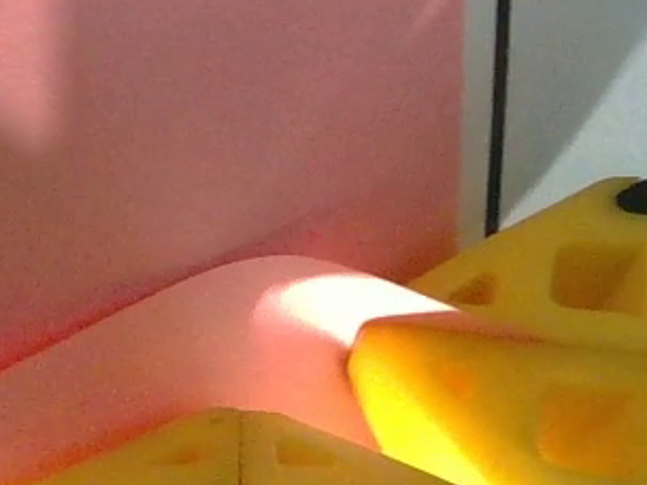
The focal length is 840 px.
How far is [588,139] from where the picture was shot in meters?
0.153

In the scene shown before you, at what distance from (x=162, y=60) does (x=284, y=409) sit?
47 mm

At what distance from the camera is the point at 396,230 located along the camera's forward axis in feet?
0.392

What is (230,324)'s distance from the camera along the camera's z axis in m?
0.099

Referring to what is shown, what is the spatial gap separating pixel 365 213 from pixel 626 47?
0.071 meters

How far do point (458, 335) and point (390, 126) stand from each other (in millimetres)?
28

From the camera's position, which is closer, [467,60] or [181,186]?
[181,186]

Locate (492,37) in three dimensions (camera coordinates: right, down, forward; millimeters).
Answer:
(25, -30, 124)

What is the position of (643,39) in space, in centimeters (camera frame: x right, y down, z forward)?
(5.8, -3.8, 15.9)

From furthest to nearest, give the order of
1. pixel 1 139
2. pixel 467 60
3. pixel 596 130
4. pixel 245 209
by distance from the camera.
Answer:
pixel 596 130 → pixel 467 60 → pixel 245 209 → pixel 1 139

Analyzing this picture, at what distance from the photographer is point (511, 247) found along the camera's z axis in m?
0.114

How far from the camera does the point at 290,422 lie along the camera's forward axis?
9.0 centimetres

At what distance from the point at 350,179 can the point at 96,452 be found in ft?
0.150

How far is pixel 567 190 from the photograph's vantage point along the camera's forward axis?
0.502 feet

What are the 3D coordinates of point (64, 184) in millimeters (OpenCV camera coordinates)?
(-25, -6, 79)

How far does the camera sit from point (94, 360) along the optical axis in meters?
0.086

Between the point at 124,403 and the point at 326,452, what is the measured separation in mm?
22

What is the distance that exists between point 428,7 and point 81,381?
0.065m

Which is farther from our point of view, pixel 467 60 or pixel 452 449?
pixel 467 60

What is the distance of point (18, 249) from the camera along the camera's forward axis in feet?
0.254

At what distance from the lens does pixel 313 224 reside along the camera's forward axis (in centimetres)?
10.7

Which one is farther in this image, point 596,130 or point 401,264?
point 596,130

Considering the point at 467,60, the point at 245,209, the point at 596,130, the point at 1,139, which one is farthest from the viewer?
the point at 596,130
